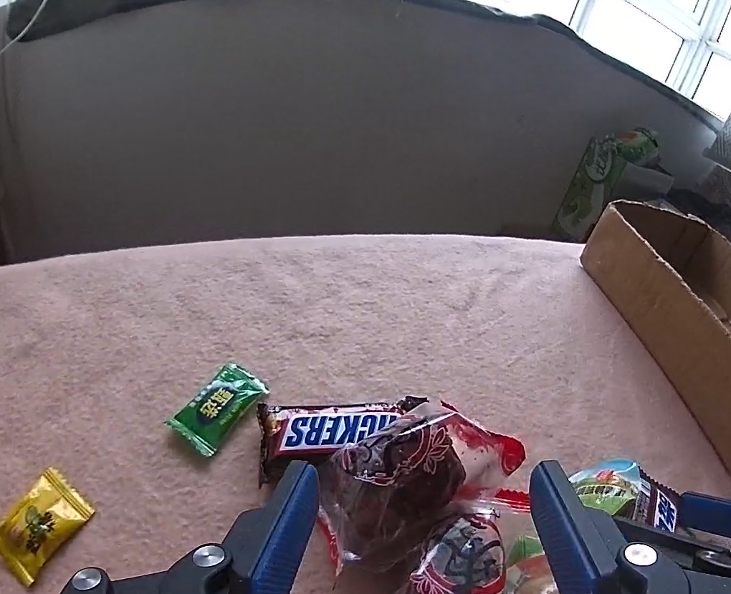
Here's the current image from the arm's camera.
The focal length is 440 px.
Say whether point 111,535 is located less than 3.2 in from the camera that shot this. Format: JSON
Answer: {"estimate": false}
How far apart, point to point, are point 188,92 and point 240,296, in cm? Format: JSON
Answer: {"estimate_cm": 48.4}
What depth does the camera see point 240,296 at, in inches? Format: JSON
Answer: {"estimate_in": 9.6}
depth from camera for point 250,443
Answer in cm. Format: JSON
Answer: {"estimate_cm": 17.5}
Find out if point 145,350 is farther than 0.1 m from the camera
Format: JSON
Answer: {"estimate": true}
